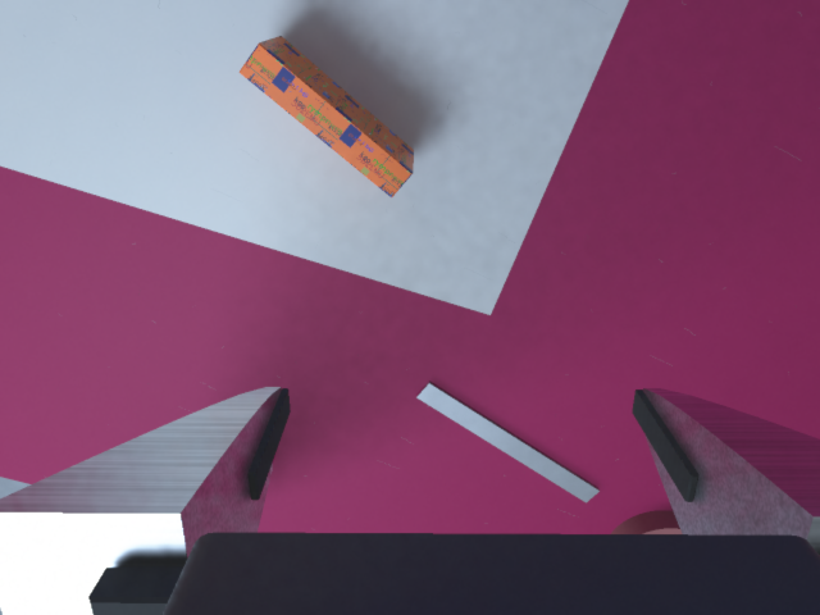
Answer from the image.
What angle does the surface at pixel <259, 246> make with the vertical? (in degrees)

87°

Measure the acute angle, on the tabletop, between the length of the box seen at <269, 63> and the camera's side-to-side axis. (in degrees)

40°

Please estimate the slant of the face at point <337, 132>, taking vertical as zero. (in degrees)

90°

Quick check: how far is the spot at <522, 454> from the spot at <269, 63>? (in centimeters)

40.9 centimetres

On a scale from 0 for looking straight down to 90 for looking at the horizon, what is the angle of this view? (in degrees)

27°

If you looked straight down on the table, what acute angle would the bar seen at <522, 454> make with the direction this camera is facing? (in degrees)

55°

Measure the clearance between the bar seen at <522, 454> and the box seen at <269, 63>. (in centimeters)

19.3 centimetres

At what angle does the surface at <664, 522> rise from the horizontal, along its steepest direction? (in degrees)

89°

